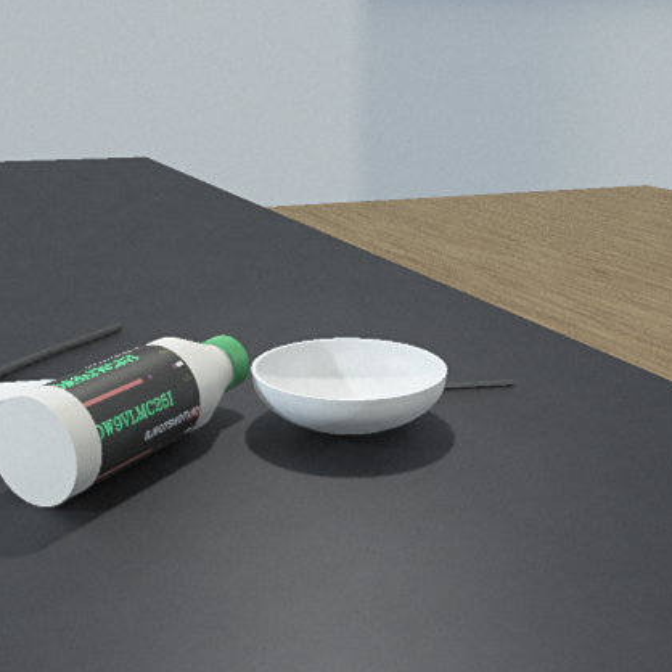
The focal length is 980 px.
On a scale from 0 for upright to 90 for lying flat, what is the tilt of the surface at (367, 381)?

57°

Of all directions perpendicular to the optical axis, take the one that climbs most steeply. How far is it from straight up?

17°

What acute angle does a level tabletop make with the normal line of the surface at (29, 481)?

0°

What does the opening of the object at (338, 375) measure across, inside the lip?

100 mm

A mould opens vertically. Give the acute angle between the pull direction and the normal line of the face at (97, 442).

81°

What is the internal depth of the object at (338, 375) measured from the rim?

28 mm

